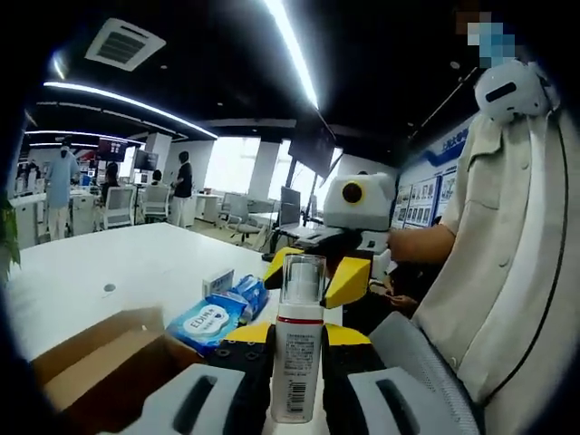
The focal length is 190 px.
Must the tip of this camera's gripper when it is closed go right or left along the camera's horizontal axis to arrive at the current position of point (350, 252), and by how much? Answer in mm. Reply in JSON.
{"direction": "right", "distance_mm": 42}

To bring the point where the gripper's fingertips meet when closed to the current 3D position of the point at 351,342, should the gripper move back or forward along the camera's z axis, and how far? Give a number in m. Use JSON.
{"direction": "back", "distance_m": 0.043}

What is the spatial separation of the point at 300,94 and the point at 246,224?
2.40 metres

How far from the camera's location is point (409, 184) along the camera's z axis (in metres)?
3.06

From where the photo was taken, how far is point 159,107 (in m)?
2.51

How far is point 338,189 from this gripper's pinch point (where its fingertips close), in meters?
0.14

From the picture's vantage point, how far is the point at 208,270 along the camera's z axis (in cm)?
61.4

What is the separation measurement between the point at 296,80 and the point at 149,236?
2793mm

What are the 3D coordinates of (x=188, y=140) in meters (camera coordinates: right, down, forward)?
(-3.567, -3.089, 4.801)

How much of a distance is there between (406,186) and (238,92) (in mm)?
3593

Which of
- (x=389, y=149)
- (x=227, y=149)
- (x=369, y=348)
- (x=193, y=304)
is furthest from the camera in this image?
(x=227, y=149)

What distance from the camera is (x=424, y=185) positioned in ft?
7.78

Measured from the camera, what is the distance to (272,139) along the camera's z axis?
14.903 feet

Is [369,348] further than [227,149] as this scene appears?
No

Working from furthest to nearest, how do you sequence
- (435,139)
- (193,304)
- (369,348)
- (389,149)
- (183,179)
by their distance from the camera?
1. (389,149)
2. (183,179)
3. (435,139)
4. (193,304)
5. (369,348)

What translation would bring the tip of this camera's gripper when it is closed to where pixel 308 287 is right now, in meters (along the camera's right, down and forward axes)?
(0.008, -0.021, -0.014)

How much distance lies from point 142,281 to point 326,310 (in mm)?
559

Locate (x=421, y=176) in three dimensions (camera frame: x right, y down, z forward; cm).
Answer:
(195.5, -97.4, 248.9)

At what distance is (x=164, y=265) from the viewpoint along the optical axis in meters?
0.54

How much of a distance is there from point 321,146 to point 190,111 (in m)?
4.15

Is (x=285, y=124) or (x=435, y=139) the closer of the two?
(x=435, y=139)

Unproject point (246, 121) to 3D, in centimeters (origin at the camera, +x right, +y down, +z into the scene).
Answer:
(-125.6, -271.9, 379.2)

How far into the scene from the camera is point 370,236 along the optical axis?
190mm

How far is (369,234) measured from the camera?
0.19m

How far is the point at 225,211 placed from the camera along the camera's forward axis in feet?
14.47

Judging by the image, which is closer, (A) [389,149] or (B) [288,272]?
(B) [288,272]

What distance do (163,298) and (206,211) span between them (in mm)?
4711
